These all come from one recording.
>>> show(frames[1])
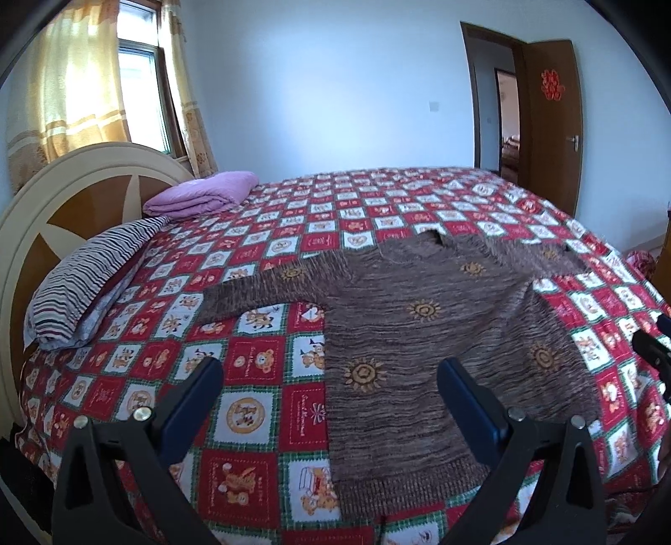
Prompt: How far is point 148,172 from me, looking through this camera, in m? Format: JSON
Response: {"answer_m": 1.010}

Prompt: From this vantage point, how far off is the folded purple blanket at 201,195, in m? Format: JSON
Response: {"answer_m": 0.958}

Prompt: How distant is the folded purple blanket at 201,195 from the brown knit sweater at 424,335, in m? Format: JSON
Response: {"answer_m": 1.030}

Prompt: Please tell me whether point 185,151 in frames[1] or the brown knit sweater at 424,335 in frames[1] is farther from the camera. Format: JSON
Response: {"answer": "point 185,151 in frames[1]"}

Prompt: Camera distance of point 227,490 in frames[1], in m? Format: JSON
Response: {"answer_m": 0.185}

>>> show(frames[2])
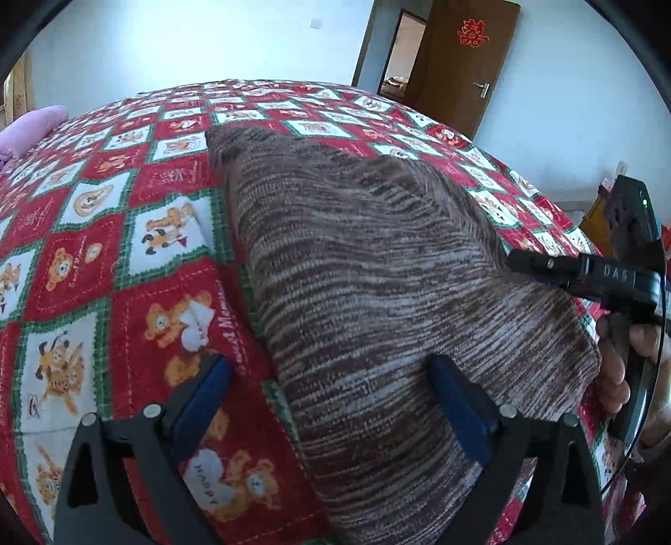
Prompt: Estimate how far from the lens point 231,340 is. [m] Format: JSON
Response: {"answer_m": 0.112}

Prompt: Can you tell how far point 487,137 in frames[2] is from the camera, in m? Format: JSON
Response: {"answer_m": 1.574}

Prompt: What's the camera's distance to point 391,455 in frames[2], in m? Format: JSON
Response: {"answer_m": 0.078}

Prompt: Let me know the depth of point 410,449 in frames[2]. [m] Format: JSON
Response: {"answer_m": 0.080}

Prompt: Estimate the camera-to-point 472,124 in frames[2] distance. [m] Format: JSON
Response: {"answer_m": 1.594}

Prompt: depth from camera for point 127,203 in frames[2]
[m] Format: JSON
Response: {"answer_m": 0.161}

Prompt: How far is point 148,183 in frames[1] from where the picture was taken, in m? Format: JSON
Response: {"answer_m": 1.026}

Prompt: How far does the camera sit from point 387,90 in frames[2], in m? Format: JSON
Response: {"answer_m": 2.962}

